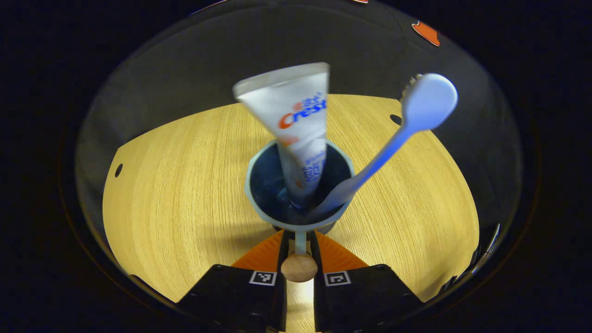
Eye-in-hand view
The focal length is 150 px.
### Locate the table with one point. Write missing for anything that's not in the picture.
<185, 194>

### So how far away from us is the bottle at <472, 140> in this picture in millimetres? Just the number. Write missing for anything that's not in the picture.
missing

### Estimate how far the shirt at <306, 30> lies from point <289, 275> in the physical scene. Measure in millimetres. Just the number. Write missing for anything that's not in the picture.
missing

